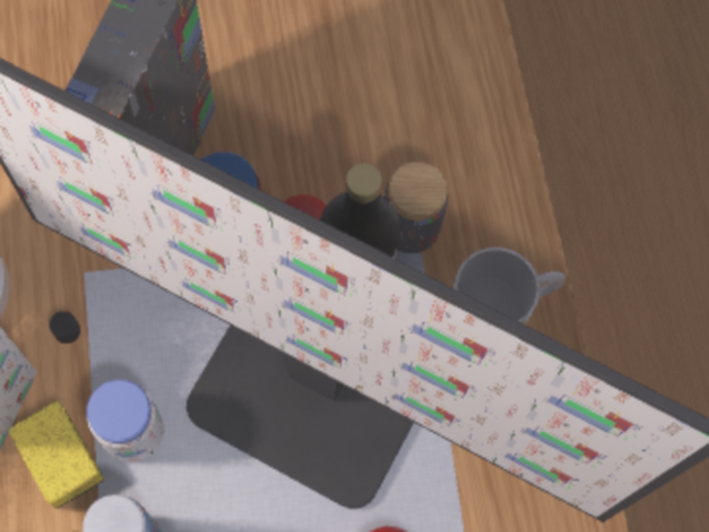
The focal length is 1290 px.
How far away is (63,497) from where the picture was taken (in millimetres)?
1279

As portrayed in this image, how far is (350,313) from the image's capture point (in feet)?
3.226

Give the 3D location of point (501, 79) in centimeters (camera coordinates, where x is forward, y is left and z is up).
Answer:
(147.7, -16.8, 21.3)

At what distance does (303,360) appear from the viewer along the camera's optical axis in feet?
3.932

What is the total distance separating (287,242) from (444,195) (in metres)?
0.427

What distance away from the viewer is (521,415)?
996 millimetres

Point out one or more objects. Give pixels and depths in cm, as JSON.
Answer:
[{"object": "jar", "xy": [417, 205], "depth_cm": 130.2}]

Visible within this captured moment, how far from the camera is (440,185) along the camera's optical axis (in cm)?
131.0

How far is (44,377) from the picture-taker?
1.349 meters

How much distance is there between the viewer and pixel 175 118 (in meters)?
1.308

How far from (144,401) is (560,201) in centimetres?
102.9

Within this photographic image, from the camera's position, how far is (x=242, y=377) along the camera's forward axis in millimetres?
1345

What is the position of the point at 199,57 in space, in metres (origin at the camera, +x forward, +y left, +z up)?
(1.310, 0.158, 0.213)
